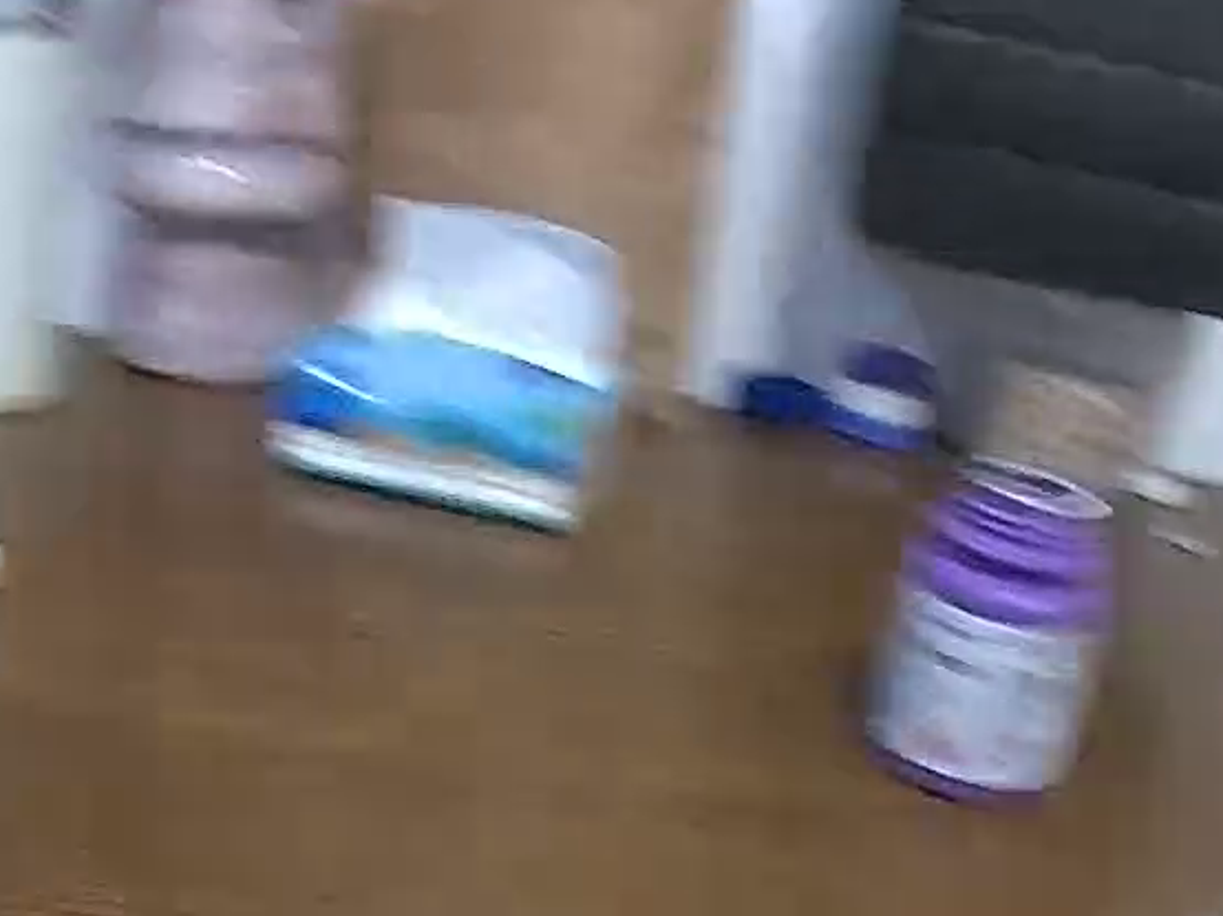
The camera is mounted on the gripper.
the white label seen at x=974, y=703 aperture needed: 6.3 cm.
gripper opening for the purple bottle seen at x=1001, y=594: 6.2 cm.
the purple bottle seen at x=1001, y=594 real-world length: 10.3 cm.
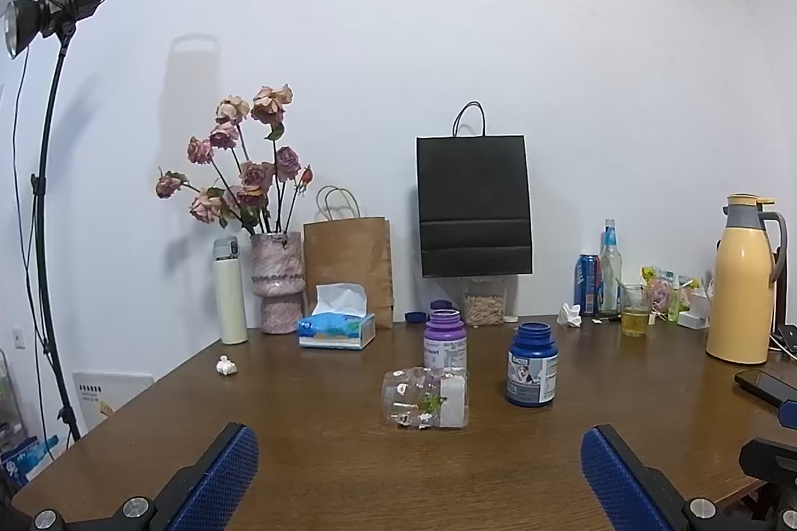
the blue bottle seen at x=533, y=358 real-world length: 10.3 cm.
